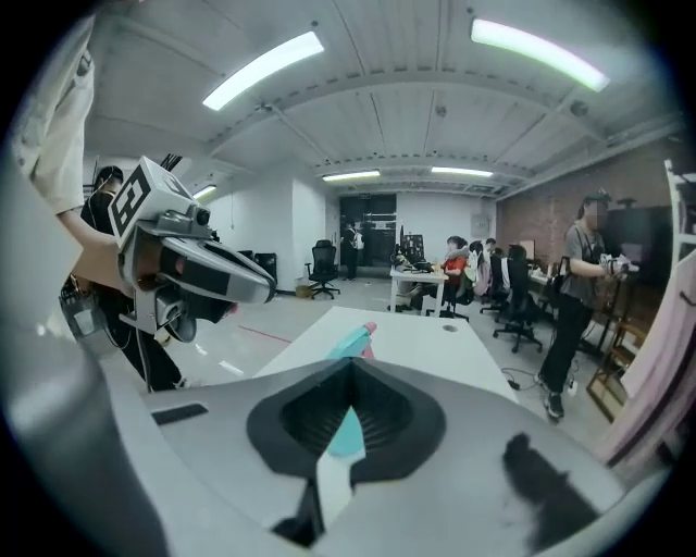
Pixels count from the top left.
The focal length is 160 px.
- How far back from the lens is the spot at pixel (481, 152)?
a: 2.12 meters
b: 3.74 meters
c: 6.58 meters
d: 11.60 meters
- a
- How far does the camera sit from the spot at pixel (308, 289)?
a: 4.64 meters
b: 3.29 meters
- b
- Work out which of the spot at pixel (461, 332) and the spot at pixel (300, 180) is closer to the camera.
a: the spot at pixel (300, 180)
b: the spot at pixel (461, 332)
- b
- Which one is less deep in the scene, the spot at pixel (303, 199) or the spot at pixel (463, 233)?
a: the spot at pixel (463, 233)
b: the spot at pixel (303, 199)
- b
